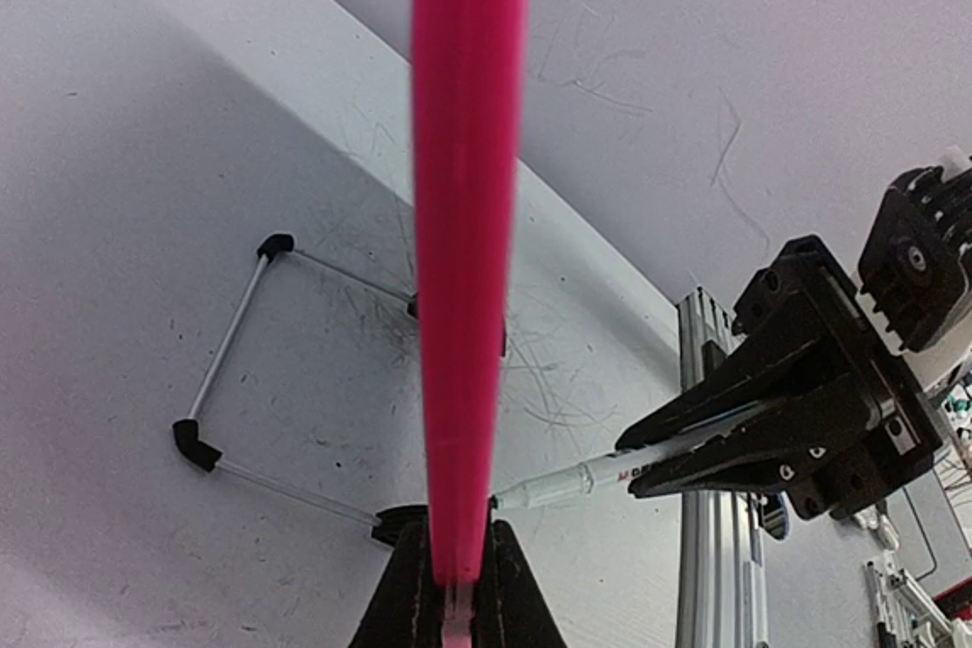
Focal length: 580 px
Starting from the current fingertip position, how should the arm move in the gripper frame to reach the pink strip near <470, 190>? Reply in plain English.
0 mm to the right, 75 mm up and 28 mm back in the hand's frame.
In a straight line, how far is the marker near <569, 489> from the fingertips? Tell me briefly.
69 mm from the fingertips.
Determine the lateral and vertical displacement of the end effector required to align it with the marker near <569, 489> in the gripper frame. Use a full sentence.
The gripper should go 30 mm to the right and 41 mm down.
